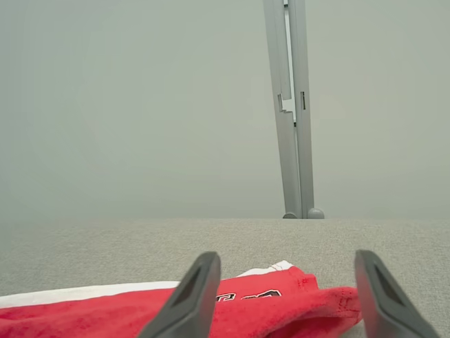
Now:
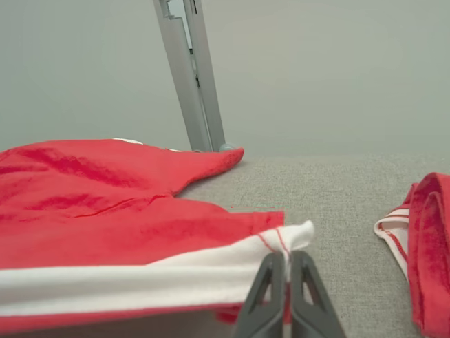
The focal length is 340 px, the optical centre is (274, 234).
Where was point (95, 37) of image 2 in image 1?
[221, 124]
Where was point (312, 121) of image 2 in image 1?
[391, 191]
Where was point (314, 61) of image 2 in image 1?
[396, 144]
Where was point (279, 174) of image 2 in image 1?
[394, 233]
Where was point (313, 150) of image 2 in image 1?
[391, 216]
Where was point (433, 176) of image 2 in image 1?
out of view
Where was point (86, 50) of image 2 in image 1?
[212, 133]
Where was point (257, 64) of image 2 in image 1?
[348, 146]
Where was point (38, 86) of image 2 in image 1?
[168, 159]
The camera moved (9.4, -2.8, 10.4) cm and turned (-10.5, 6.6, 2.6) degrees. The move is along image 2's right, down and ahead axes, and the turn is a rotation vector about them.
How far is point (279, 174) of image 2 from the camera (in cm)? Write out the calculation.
In image 1: (394, 233)
Lens distortion: small
Without the rotation = (394, 233) rotated by (10.5, -6.6, -2.6) degrees = (352, 166)
Parallax in x = 352 − 279 = 73 px
Pixels from centre = 352 − 274 = 78 px
Depth = (focal length × move right − pixels from centre × move ahead) / parallax = (340 × 9.4 − 78 × 10.4) / 73 = (3196 − 811.2) / 73 = 2384.8 / 73 = 32.7 cm
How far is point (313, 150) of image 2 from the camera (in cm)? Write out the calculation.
In image 1: (391, 216)
Lens distortion: small
Without the rotation = (391, 216) rotated by (10.5, -6.6, -2.6) degrees = (349, 149)
Parallax in x = 349 − 313 = 36 px
Pixels from centre = 349 − 274 = 75 px
Depth = (focal length × move right − pixels from centre × move ahead) / parallax = (340 × 9.4 − 75 × 10.4) / 36 = (3196 − 780) / 36 = 2416 / 36 = 67.1 cm
